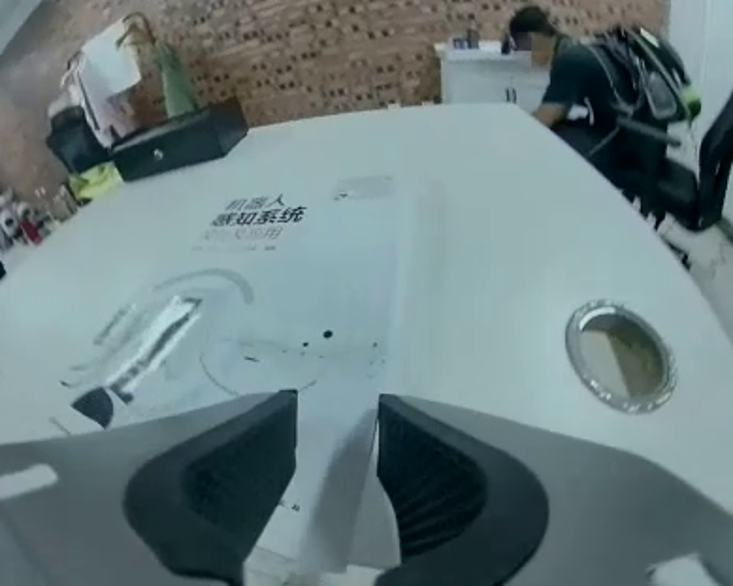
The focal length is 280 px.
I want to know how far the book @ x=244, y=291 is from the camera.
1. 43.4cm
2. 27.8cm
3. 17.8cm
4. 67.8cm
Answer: 3
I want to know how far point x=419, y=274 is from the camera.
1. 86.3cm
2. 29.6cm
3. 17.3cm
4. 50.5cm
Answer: 3
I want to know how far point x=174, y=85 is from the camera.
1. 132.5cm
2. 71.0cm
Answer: 1
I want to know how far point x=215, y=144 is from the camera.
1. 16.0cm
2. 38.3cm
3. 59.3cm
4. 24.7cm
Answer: 2
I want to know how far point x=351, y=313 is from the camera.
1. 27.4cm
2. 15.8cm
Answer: 2
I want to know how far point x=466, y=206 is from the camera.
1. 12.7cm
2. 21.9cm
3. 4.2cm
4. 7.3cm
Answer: 2
